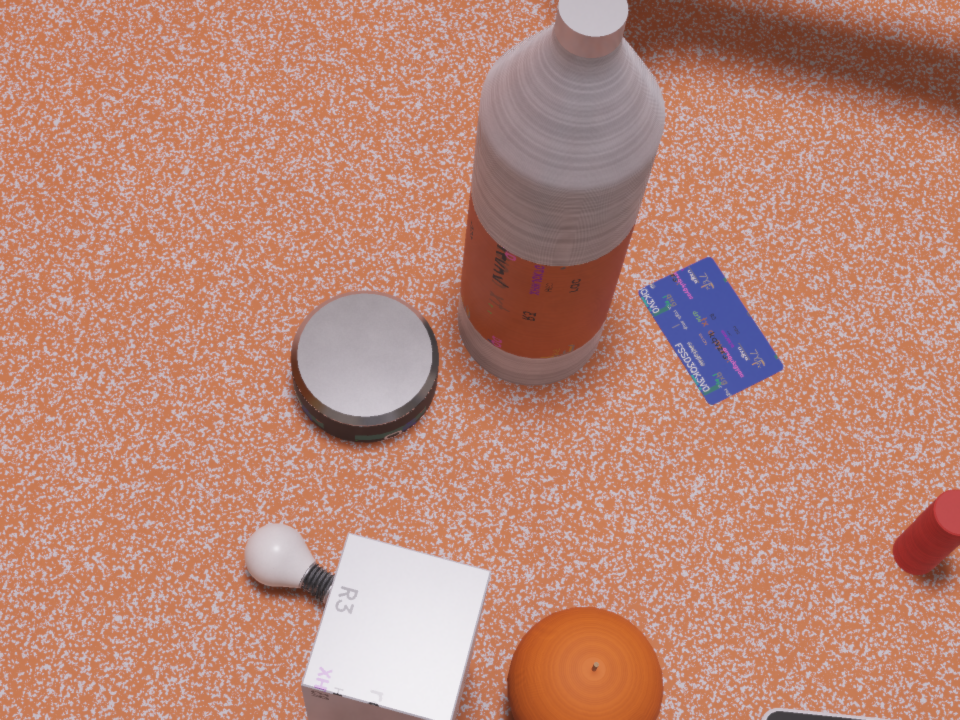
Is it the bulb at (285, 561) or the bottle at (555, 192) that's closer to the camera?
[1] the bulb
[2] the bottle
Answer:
[2] the bottle
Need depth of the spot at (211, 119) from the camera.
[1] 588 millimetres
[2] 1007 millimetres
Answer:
[2] 1007 millimetres
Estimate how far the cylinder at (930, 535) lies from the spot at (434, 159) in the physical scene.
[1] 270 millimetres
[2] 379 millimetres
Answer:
[2] 379 millimetres
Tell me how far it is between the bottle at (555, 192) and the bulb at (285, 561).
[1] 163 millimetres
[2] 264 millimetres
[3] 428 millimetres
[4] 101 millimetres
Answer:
[2] 264 millimetres
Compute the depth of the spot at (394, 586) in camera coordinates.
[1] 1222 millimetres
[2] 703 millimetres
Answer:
[2] 703 millimetres
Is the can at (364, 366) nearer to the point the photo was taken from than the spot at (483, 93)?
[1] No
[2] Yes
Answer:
[1] No
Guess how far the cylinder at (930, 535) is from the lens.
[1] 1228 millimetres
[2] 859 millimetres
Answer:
[2] 859 millimetres
